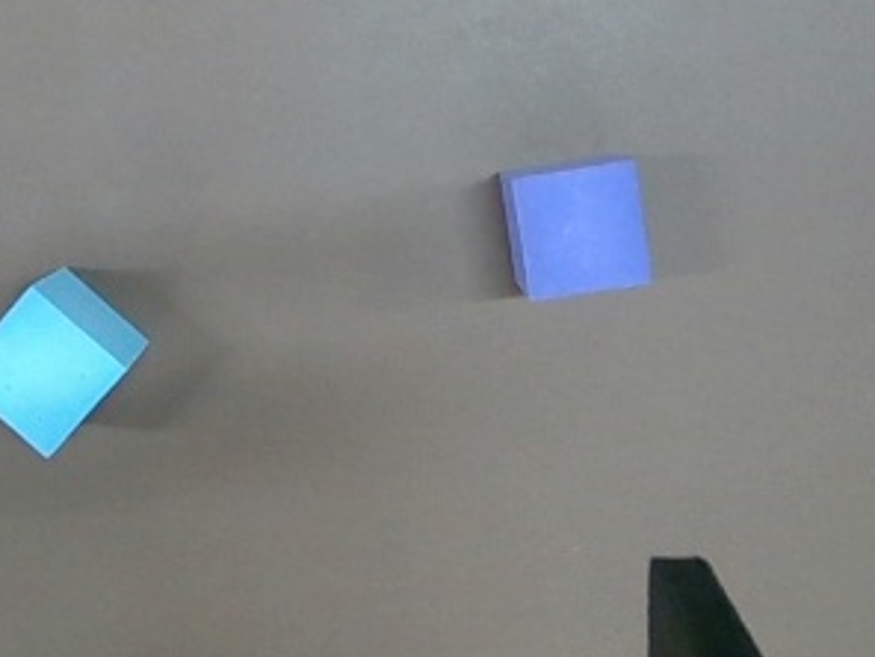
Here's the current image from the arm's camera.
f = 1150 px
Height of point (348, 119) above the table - 0 cm.
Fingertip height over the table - 44 cm.
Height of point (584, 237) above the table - 6 cm.
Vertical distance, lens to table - 60 cm.
